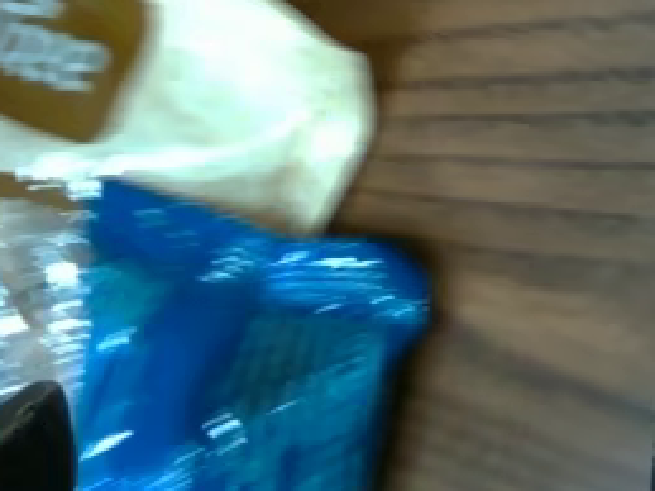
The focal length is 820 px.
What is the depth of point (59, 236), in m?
0.145
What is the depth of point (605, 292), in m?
0.118
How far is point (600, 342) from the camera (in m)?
0.119
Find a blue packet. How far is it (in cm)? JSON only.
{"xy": [256, 325], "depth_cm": 12.6}
